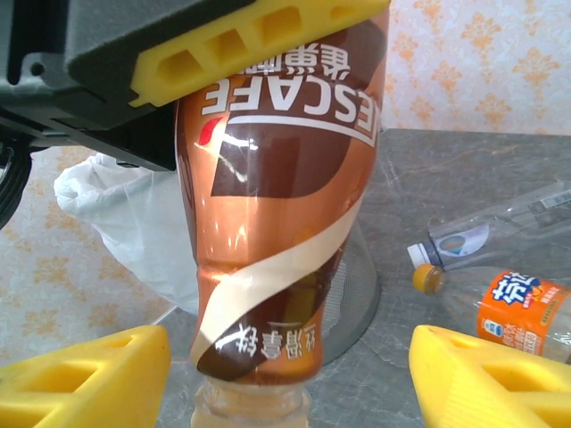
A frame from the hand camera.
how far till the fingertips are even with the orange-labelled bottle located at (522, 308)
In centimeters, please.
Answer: 13.6 cm
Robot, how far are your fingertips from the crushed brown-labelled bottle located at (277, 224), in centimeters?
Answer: 4.0 cm
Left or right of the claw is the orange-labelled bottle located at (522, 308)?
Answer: right
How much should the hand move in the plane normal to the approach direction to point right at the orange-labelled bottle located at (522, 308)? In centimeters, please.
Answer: 17.8 cm right and 10.9 cm down
